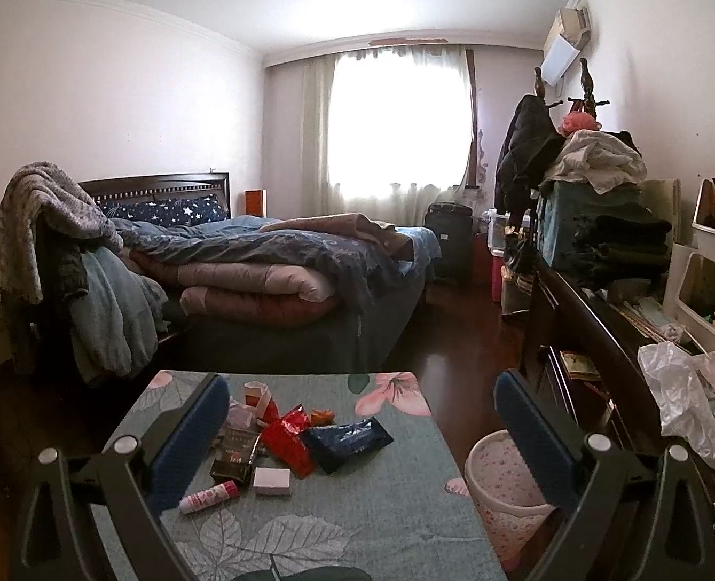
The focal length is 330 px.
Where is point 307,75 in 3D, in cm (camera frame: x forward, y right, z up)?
(313.6, -58.1, 244.7)

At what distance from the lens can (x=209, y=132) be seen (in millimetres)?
2725

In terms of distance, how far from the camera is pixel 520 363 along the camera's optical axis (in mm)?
1565

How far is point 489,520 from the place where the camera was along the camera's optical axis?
1.418 feet

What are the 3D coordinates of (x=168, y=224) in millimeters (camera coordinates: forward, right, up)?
(2058, -1367, 465)

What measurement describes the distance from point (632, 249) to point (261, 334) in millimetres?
1065

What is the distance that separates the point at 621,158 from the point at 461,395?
4.045 ft

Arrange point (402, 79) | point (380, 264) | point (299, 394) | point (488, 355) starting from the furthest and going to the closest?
point (402, 79) > point (488, 355) > point (380, 264) > point (299, 394)

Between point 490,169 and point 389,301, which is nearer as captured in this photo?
point 389,301

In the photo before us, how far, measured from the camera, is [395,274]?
4.136 ft

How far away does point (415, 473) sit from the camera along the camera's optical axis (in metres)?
0.415

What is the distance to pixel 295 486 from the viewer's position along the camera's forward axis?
0.390 metres

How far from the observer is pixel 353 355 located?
39.35 inches

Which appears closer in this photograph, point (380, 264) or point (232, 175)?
point (380, 264)

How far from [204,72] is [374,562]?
3590 mm

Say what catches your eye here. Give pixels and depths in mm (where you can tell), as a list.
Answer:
- small white box (272, 481): 376 mm
- floral grey-green cloth (374, 508): 357 mm
- dark wooden dresser (592, 331): 642 mm
- white plastic bag (709, 406)
- dark blue packet (350, 441): 447 mm
- red wrapper (288, 435): 440 mm

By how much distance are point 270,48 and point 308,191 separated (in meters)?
1.874

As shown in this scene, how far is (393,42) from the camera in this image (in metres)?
2.676
